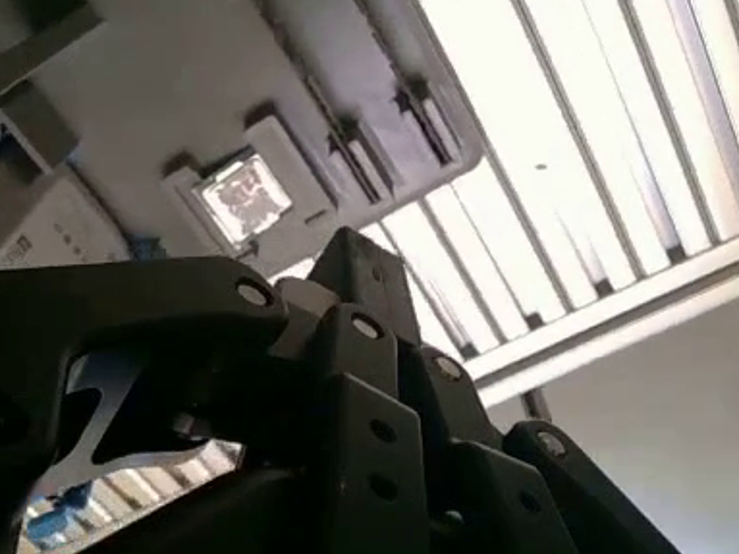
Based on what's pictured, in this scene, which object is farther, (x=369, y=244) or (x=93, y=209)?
(x=93, y=209)

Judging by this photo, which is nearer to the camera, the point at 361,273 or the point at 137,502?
the point at 361,273

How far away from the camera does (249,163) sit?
0.35m

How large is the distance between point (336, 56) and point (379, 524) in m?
0.29

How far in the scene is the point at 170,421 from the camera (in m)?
0.10

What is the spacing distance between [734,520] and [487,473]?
49.8cm

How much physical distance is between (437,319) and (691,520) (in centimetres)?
24.4

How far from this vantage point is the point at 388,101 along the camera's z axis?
1.132 ft

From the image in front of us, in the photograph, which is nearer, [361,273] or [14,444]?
[14,444]

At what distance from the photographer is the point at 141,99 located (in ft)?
1.12

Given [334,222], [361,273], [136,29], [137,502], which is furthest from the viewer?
[137,502]

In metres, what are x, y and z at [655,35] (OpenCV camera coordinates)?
(0.126, -0.107, 0.344)

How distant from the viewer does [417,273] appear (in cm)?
40.2

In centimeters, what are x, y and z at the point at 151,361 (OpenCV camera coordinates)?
(-2.8, 1.1, 9.7)

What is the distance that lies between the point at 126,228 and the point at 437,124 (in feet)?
0.52

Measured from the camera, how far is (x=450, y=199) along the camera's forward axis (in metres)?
0.38

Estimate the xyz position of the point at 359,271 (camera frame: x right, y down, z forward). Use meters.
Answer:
(-0.002, -0.001, 0.143)

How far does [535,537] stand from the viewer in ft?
0.27

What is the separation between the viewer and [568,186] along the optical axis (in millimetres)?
380

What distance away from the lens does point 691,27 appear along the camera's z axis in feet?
1.12

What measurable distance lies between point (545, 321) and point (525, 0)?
0.17 metres

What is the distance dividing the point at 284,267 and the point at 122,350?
0.30 m

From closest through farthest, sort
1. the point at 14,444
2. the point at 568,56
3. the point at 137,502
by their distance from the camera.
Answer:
the point at 14,444 → the point at 568,56 → the point at 137,502
